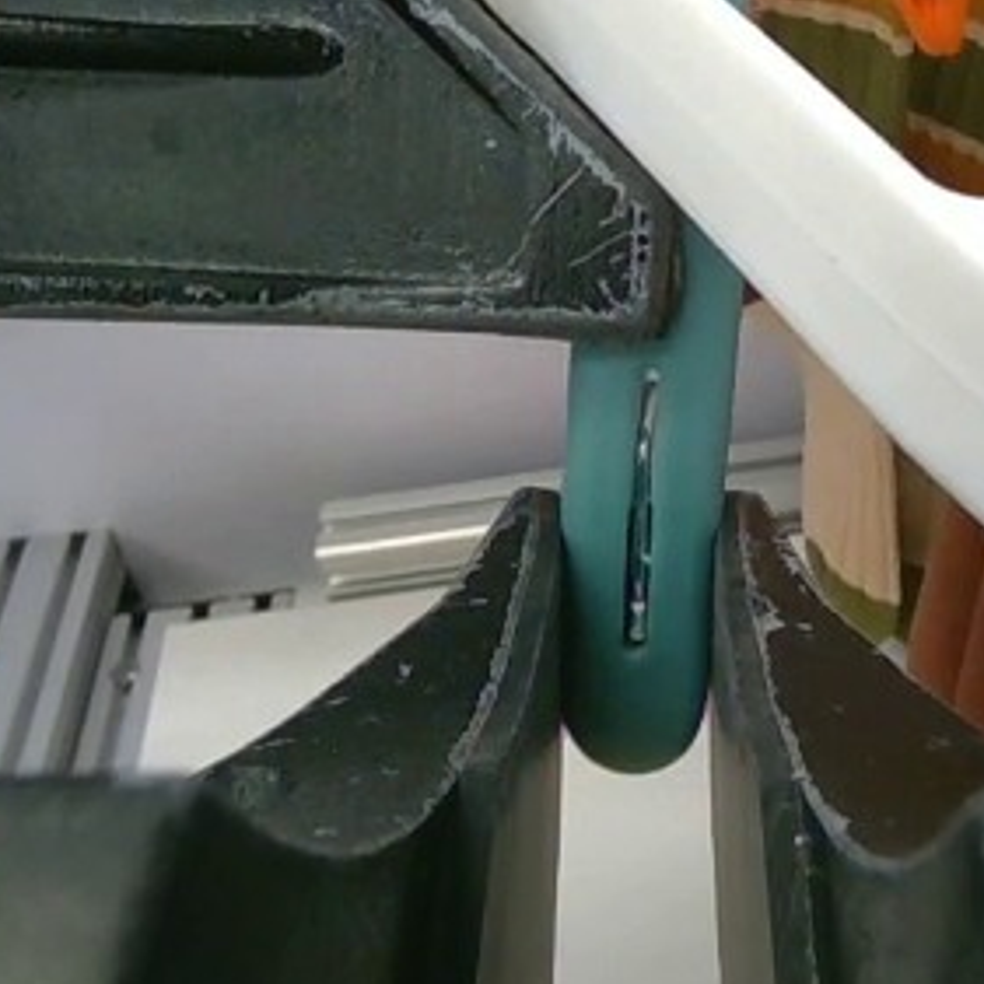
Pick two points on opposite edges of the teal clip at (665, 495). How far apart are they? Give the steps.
Real size ≈ 1.4 cm
Endpoints: (566, 487), (723, 501)
Size in pixels = sqrt((723 - 566)^2 + (501 - 487)^2) = 158 px
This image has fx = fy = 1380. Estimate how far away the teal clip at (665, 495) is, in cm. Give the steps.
Depth = focal length * real size / size in pixels = 1380 * 1.4 / 158 = 12.2 cm
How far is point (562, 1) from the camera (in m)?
0.117
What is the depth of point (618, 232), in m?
0.115
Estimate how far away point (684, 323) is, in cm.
11.8
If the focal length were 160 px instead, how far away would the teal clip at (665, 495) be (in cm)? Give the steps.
Depth = focal length * real size / size in pixels = 160 * 1.4 / 158 = 1.4 cm
